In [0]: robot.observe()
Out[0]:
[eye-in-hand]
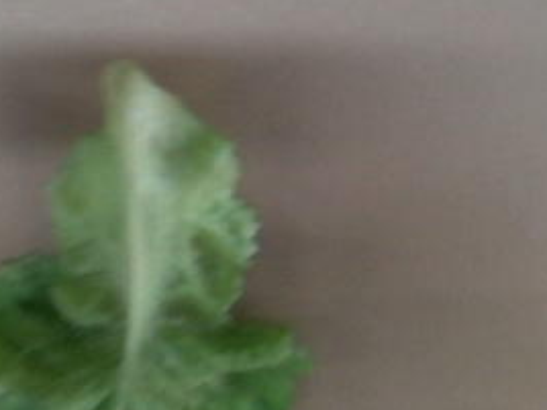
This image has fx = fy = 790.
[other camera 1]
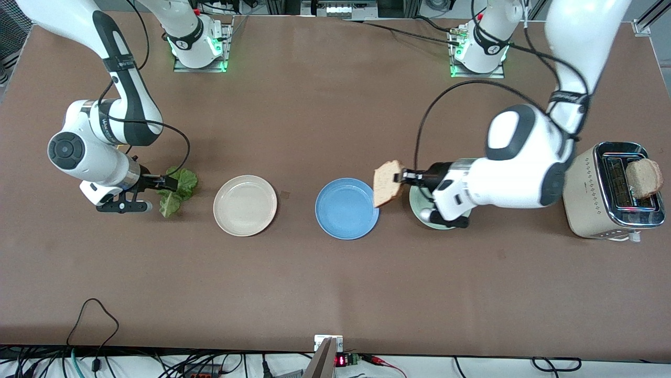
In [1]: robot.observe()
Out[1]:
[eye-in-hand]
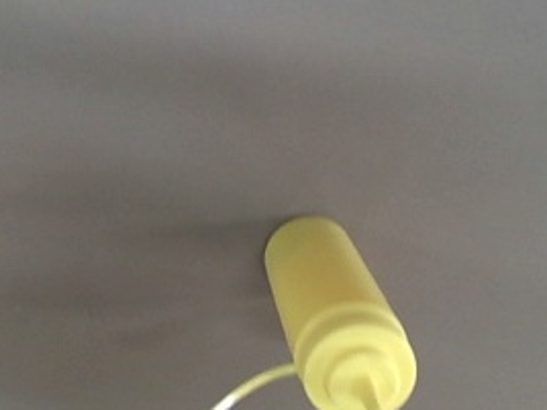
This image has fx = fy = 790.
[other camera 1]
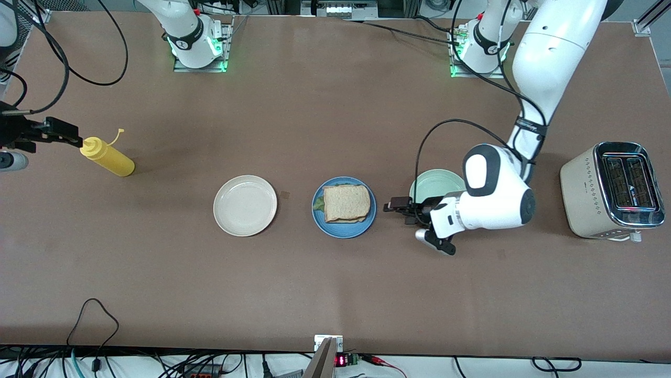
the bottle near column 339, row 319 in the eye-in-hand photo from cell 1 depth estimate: 16.7 in
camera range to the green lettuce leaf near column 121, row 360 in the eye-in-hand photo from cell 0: 9.4 in
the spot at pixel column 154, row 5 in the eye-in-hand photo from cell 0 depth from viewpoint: 8.8 in
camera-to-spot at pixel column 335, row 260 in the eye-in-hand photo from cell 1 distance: 19.3 in
